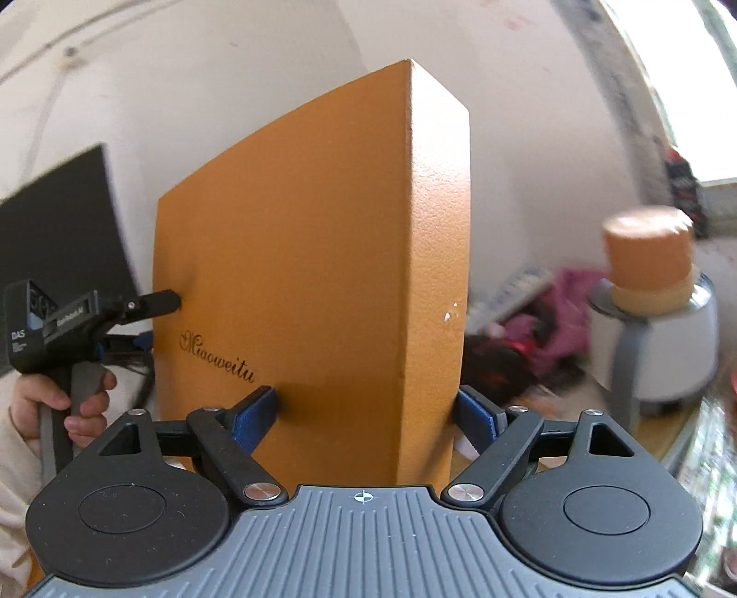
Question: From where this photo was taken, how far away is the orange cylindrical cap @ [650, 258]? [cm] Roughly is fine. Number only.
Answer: 25

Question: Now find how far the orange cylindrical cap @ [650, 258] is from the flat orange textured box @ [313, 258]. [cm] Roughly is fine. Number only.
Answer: 32

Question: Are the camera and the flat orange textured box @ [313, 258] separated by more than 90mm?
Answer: Yes.

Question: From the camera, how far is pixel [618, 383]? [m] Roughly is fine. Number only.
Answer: 0.26

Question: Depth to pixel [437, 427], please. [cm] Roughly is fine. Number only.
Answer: 11

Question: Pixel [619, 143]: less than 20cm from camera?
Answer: No.

